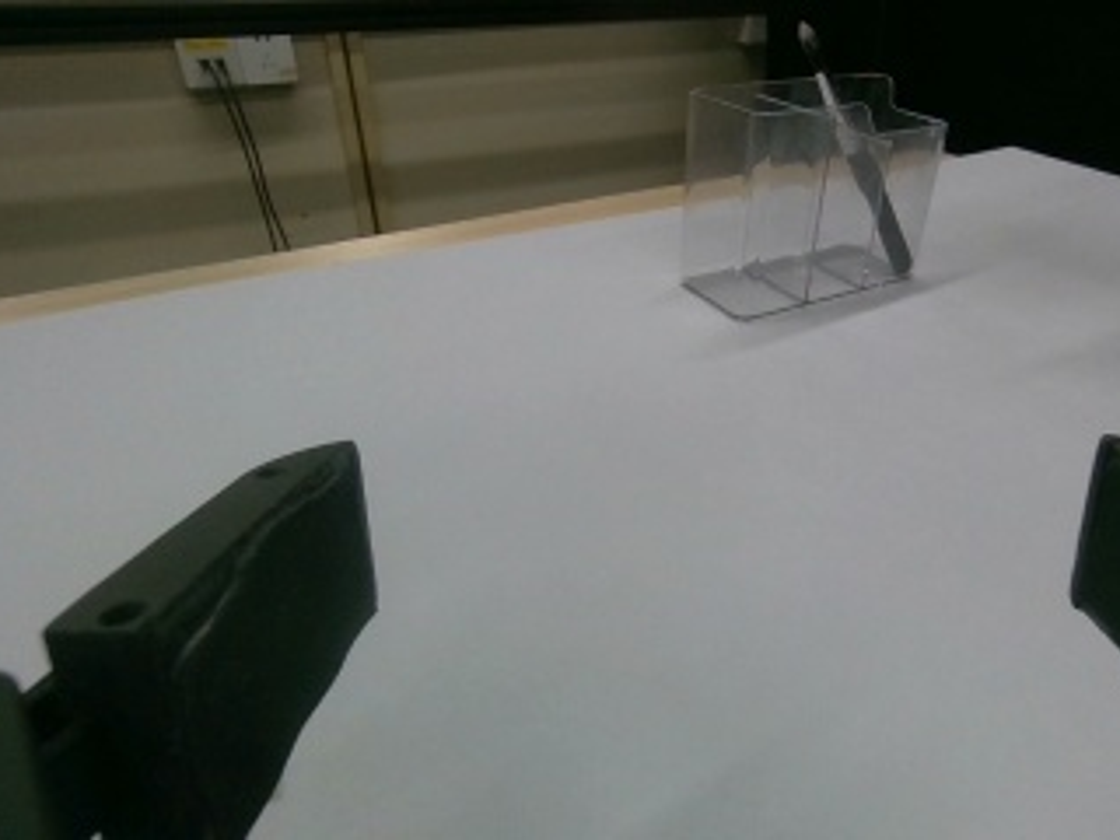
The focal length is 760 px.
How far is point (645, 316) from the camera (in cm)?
38.1
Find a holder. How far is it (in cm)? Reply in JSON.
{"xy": [810, 180], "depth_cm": 35.5}
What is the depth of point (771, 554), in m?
0.24
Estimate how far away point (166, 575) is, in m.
0.06
